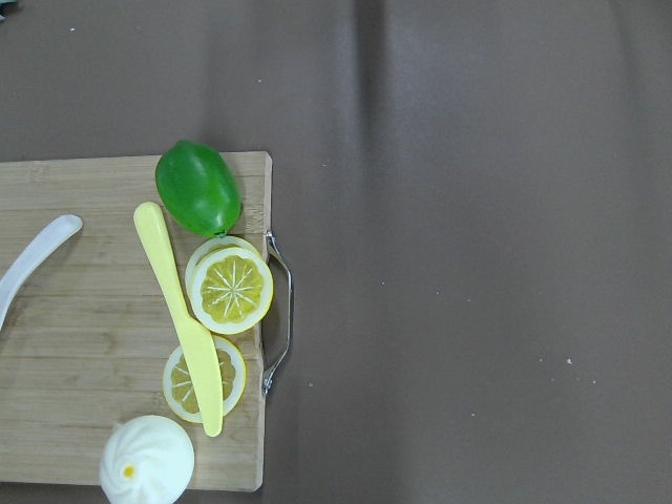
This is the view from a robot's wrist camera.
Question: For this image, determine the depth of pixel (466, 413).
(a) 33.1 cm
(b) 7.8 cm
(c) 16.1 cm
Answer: (a) 33.1 cm

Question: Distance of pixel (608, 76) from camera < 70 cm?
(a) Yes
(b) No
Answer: (a) Yes

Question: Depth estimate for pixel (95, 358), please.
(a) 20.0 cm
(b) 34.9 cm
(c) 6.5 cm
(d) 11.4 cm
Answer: (b) 34.9 cm

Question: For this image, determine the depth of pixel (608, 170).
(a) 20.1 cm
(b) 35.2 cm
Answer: (b) 35.2 cm

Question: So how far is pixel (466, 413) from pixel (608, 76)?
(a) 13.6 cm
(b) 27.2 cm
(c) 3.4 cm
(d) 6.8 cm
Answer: (b) 27.2 cm

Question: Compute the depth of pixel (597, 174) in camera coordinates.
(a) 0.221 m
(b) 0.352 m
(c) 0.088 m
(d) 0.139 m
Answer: (b) 0.352 m

